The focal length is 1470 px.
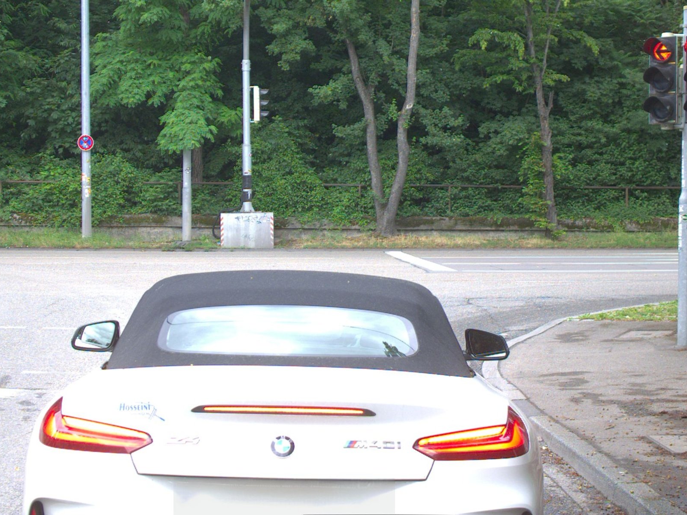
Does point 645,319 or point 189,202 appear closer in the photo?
point 645,319

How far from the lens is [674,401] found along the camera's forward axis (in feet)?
38.6

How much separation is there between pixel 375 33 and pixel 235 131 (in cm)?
526

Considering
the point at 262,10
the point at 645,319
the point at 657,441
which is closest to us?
the point at 657,441

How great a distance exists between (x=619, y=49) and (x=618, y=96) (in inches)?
52.4

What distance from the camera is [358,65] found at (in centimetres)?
4136

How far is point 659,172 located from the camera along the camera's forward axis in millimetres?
41418

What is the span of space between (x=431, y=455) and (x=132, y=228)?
36445mm

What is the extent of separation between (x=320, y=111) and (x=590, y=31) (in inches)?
327

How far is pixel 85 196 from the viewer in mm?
40790

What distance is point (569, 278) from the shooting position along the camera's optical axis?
27.6m

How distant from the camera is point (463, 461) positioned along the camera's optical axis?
4.74m

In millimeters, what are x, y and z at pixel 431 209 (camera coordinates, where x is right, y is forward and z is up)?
(2475, 41515, 1342)

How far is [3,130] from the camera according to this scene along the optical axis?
44336mm

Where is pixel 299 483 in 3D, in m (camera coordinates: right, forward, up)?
(-0.14, 4.62, -0.70)

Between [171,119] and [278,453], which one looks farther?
[171,119]

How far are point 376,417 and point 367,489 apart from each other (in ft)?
0.77

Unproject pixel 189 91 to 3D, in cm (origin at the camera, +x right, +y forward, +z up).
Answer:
(-425, 4053, 456)

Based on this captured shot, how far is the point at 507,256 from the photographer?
35881 millimetres

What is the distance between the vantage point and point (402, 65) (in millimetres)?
40940

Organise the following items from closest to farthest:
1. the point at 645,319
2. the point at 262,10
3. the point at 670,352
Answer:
1. the point at 670,352
2. the point at 645,319
3. the point at 262,10

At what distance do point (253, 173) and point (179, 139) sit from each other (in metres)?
2.56

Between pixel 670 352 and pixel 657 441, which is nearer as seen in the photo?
pixel 657 441
